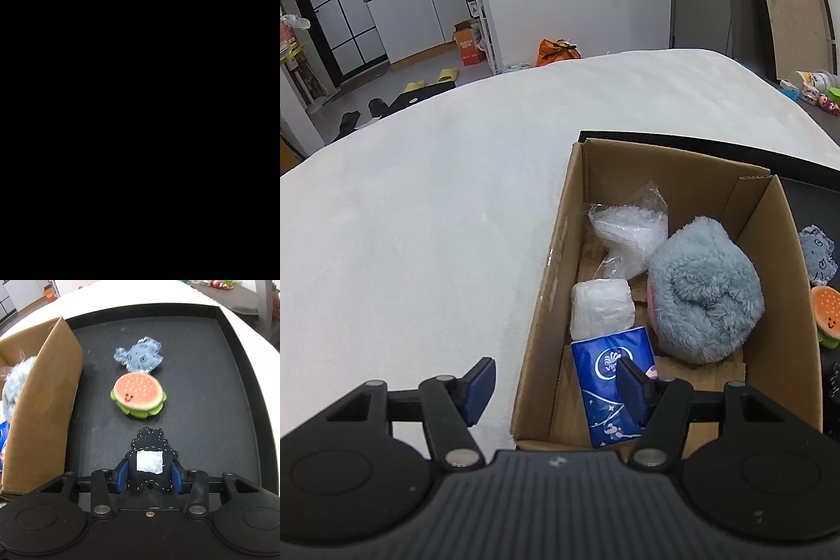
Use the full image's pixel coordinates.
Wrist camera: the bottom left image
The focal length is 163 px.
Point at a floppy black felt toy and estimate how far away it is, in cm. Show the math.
Location: (150, 462)
Endpoints: (125, 458), (173, 460)
Span in pixels = sqrt((173 - 125)**2 + (460 - 458)**2) = 48 px
Real span ~ 3.9 cm
Depth = focal length * real span / span in pixels = 163 * 3.9 / 48 = 13.2 cm
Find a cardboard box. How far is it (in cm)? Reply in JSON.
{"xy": [43, 402], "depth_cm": 12.2}
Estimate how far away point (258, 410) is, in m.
0.169
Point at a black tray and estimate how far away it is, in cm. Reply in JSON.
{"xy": [261, 410], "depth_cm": 16.3}
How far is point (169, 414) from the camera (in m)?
0.187
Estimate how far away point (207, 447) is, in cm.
17.0
